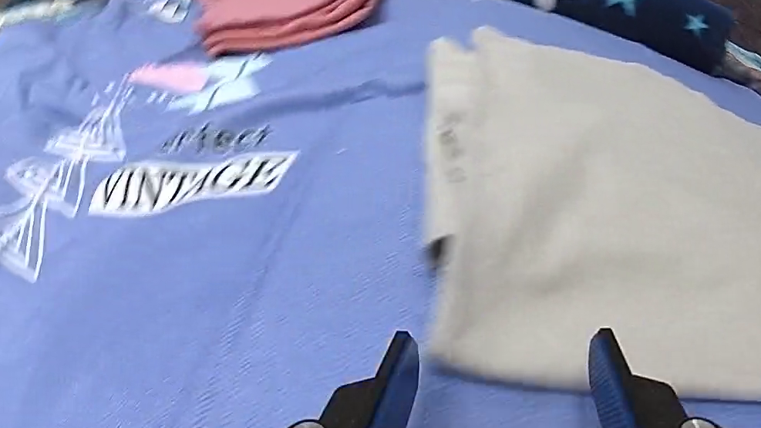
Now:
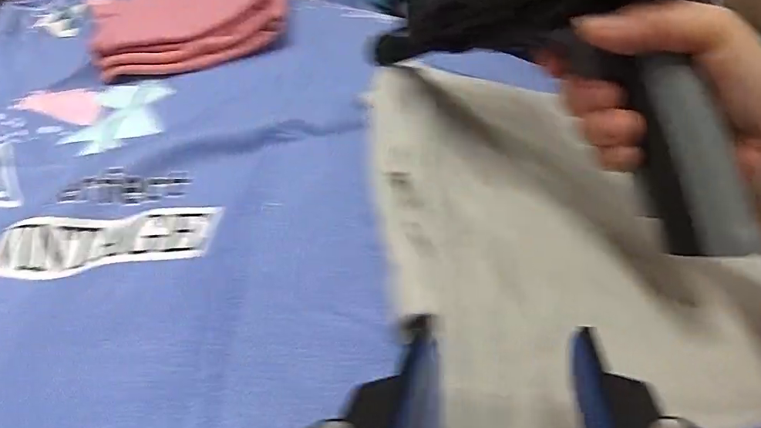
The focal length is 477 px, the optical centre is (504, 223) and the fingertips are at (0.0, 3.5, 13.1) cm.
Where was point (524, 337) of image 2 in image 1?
[558, 285]
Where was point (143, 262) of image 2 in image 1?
[223, 198]
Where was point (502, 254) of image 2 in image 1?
[544, 202]
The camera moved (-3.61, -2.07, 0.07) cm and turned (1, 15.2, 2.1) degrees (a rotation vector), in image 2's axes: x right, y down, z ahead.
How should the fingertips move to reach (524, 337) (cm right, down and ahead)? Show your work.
Match in image 1: (558, 285)
Lens distortion: small
Corrected for the turn = (558, 285) rotated by (-1, -15.2, -2.1) degrees = (433, 294)
Shift in x = 433 - 524 = -91 px
Pixels from centre = 433 - 504 = -71 px
Depth = (focal length × move right - pixels from centre × move ahead) / shift = (477 × (-3.61) - (-71) × 0.07) / (-91) = (-1721.97 - (-4.97)) / (-91) = -1717 / (-91) = 18.9 cm
Right of the camera = (x - centre x) × depth / focal length = (524 - 504) × 18.9 / 477 = 0.8 cm
Down from the camera = (y - centre y) × depth / focal length = (337 - 223) × 18.9 / 477 = 4.5 cm
Offset = (right, down, depth) - fingertips = (0.8, 4.5, 18.9) - (0.0, 3.5, 13.1) = (0.8, 1.0, 5.8) cm
Between the fingers? no
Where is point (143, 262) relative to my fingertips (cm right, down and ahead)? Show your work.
Match in image 1: (223, 198)
Lens distortion: too large to triangulate
Estimated depth ≈ 17.5 cm
Right of the camera ≈ -16.9 cm
Down from the camera ≈ 1.8 cm
Offset = (right, down, depth) - fingertips = (-16.9, 1.8, 17.5) - (0.0, 3.5, 13.1) = (-16.9, -1.7, 4.4) cm
Between the fingers? no
